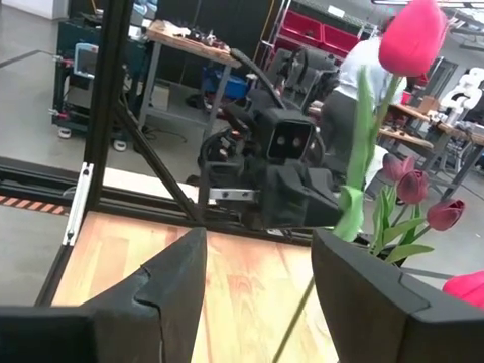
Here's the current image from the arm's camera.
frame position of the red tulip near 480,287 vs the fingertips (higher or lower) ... lower
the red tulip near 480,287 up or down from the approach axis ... down
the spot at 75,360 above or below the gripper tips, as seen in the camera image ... below
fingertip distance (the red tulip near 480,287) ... 10 inches
